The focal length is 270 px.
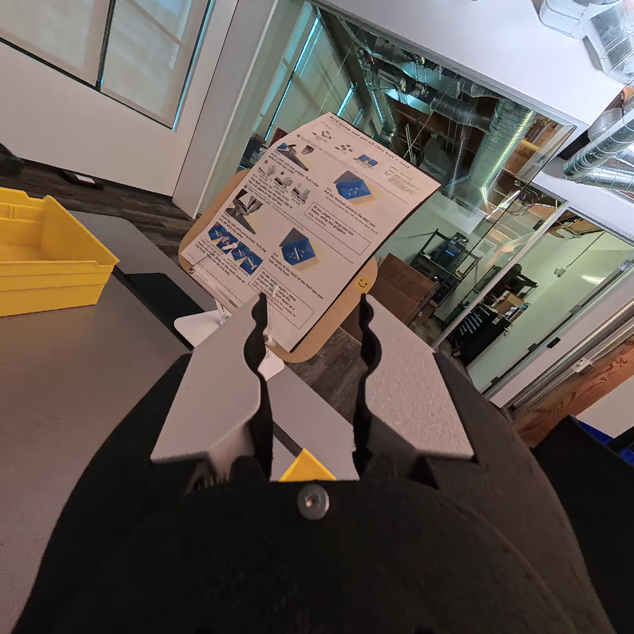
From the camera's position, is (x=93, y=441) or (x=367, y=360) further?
(x=93, y=441)

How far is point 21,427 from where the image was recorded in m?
0.296

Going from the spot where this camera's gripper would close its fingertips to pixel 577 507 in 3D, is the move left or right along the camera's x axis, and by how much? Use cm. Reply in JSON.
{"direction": "right", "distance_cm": 59.6}

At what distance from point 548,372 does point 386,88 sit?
15.023 feet

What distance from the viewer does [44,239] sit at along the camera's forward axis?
1.675ft

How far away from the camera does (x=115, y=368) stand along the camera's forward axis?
16.10 inches

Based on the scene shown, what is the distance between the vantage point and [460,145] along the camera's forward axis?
13.716ft

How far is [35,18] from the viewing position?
1807 mm

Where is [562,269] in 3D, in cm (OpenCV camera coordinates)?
(398.0, -76.2, 430.6)

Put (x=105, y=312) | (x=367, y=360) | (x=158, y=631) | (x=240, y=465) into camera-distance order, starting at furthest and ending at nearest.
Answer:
(x=105, y=312), (x=367, y=360), (x=240, y=465), (x=158, y=631)

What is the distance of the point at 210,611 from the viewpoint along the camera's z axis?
38 mm

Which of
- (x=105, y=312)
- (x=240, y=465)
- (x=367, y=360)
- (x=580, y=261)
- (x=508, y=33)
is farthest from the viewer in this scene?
(x=580, y=261)

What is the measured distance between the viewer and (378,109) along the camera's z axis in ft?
15.263

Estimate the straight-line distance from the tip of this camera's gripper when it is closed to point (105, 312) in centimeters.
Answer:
50.3

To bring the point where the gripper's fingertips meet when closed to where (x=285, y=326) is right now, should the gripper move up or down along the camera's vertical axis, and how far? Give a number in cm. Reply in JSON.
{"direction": "down", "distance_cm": 3.0}

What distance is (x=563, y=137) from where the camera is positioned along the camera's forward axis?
6.881 ft

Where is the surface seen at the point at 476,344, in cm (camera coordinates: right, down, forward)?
(270.3, 46.2, 451.2)

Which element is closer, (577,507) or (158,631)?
(158,631)

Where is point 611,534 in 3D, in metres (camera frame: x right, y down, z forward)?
(0.659, 0.488, 0.596)

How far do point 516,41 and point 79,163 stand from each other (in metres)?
3.698

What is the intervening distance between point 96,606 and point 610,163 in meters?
3.934

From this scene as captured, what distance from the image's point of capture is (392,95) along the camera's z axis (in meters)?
3.872

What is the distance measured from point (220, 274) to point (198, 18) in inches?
138.33

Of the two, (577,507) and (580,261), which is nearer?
(577,507)

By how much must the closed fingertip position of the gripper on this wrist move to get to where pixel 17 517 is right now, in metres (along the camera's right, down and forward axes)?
(-0.275, 0.198, 0.092)

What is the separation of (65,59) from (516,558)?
3.411 metres

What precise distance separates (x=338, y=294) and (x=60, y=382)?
404mm
